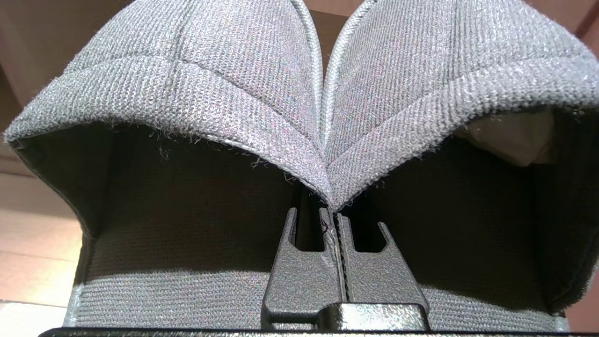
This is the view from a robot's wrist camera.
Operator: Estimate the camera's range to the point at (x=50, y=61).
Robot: 78.5cm
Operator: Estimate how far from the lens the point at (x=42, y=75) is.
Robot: 76.8cm
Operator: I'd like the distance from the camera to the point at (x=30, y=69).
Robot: 73.5cm
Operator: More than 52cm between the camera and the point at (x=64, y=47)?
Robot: Yes
